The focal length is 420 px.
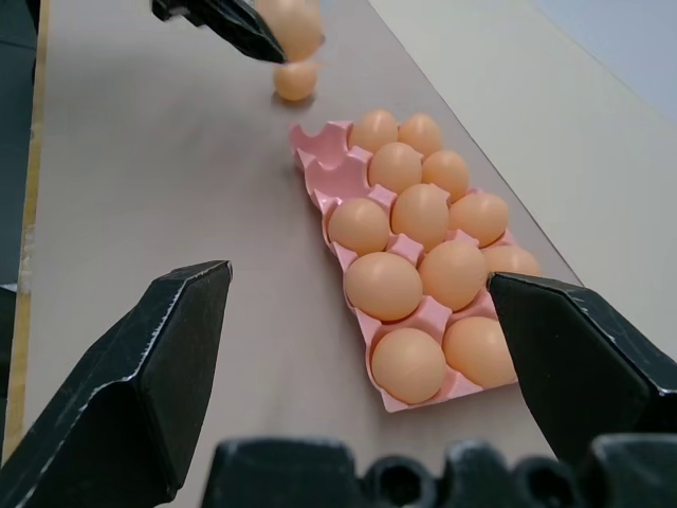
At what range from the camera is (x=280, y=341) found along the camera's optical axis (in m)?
0.239

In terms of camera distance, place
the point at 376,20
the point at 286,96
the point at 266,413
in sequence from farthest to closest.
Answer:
the point at 376,20, the point at 286,96, the point at 266,413

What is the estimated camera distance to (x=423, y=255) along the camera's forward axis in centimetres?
26.9

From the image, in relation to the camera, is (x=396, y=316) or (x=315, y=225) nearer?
(x=396, y=316)

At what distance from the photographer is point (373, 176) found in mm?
303

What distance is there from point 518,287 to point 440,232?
0.622 ft

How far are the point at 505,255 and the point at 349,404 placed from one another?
13.7 cm

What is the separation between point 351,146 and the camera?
330 mm

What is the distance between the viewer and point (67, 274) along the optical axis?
23.3cm

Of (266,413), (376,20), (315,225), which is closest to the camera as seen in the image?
(266,413)

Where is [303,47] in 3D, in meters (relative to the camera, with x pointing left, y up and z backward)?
(0.019, 0.130, -0.262)

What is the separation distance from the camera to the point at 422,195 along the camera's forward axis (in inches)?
11.02

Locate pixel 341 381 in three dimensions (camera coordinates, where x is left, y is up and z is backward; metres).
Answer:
(-0.004, -0.072, -0.233)

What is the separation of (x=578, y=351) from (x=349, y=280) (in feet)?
0.550

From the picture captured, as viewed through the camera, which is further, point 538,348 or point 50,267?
point 50,267

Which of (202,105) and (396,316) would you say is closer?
(396,316)

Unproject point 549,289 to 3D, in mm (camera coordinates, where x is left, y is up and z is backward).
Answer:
(-40, -7, -77)

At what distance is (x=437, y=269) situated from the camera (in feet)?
0.820

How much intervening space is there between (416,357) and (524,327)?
0.129 m

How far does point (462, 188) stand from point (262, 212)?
150 millimetres

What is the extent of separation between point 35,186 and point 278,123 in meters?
0.192

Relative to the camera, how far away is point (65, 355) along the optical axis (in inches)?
8.04

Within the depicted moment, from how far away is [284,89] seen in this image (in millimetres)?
372
